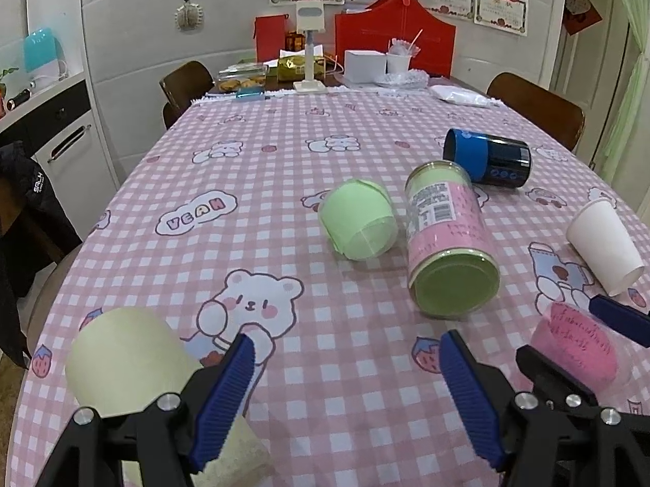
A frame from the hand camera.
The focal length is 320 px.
<question>How far off is the white paper cup at column 606, row 246 from whoever took this picture in inches?</question>
<answer>About 9.5 inches from the camera.</answer>
<question>Order the pink checked tablecloth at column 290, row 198 and the pale yellow cup at column 136, row 364 by distance to the camera: which is closest?</question>
<answer>It's the pale yellow cup.</answer>
<question>The green cup at column 358, row 219 — how wide is it in reality in inches?</question>
<answer>2.3 inches or so.</answer>
<question>If you measured straight from the pale yellow cup at column 136, row 364 to the green cup at column 358, row 219 with a ruler, what would you get in inches?</question>
<answer>Straight line: 7.2 inches.</answer>
<question>What distance separates the green cup at column 358, row 219 from the camera in inches?</question>
<answer>That's 9.6 inches.</answer>
